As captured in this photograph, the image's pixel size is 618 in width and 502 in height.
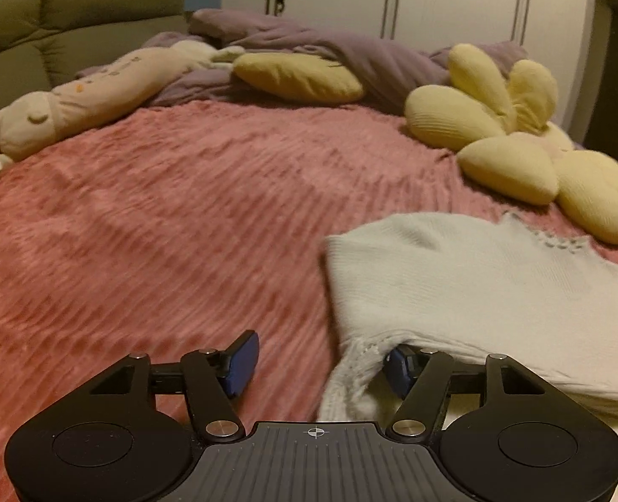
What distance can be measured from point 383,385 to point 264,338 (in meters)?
0.08

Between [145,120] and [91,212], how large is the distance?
1.078 ft

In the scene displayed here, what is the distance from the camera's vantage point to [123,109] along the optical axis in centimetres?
52.7

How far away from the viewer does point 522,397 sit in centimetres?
6.1

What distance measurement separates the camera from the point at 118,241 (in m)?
0.24

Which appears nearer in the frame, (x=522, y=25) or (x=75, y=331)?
(x=75, y=331)

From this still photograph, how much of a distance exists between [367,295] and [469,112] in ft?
1.40

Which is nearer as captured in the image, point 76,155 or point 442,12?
point 76,155

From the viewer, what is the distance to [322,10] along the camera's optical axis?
162.5 centimetres

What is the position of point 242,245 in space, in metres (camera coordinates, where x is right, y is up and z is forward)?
(-0.054, 0.005, 0.254)

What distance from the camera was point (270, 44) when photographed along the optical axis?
74.0 cm

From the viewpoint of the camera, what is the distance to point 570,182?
1.070ft

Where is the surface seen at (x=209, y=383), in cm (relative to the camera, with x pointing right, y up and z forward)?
(-2.8, -3.7, 8.0)

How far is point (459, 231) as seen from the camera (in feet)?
0.84

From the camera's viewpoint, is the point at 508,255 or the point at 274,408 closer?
the point at 274,408

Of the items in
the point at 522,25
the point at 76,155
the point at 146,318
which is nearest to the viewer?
the point at 146,318

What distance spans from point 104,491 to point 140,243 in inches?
9.26

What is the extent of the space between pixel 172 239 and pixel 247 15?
88.0 cm

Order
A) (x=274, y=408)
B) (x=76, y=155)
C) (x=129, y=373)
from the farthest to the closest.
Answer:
1. (x=76, y=155)
2. (x=274, y=408)
3. (x=129, y=373)

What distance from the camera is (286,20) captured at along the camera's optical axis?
80.3cm

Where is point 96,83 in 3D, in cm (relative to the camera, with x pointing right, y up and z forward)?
(-42.7, 34.0, 46.6)

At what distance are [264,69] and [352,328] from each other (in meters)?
0.59

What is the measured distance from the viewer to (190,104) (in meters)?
0.59
